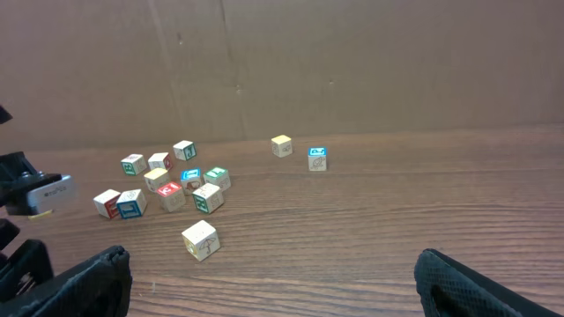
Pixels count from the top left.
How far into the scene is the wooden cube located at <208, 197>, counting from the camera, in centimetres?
Roughly 41 cm
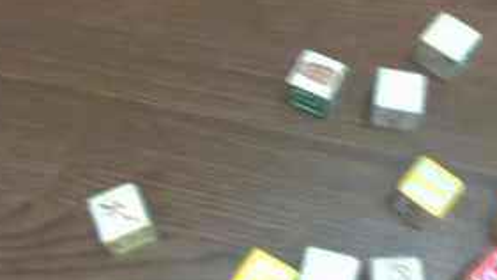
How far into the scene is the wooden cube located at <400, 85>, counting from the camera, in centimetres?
Roughly 39 cm
